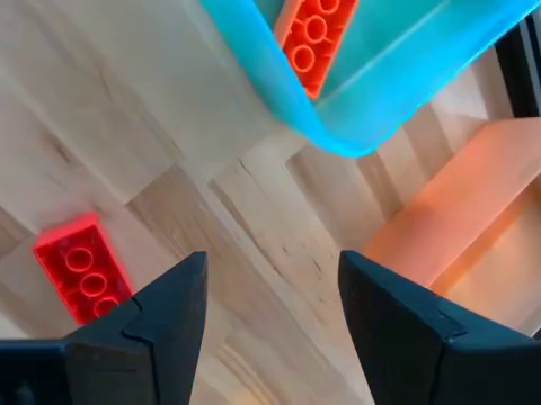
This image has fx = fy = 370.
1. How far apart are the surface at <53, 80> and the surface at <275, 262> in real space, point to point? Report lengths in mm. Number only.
171
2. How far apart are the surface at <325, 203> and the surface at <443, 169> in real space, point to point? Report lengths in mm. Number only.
107
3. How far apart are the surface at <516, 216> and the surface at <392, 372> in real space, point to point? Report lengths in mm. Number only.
339
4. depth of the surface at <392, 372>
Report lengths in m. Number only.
0.077
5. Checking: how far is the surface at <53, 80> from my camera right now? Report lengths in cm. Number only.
16.8
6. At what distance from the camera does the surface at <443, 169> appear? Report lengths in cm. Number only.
29.4
